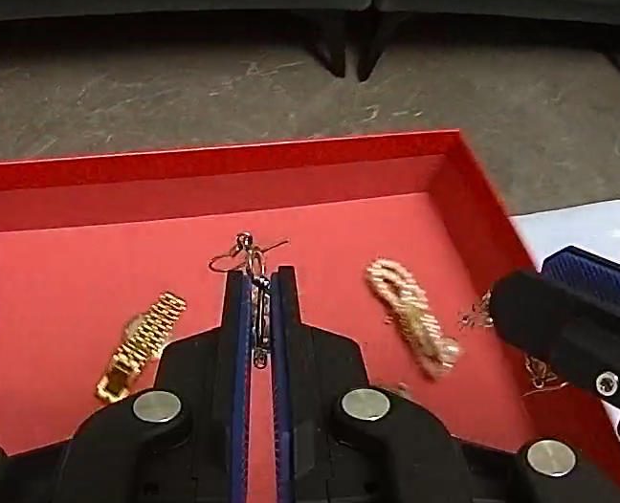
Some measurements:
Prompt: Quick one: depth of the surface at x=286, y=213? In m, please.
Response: 0.303 m

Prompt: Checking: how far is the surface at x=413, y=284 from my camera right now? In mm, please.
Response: 282 mm

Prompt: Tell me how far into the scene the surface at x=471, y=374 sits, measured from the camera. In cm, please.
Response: 27.3 cm

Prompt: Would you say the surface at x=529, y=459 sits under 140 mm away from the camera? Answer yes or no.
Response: yes

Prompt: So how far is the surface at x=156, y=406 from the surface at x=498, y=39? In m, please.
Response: 1.231 m

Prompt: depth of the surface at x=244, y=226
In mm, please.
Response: 293 mm

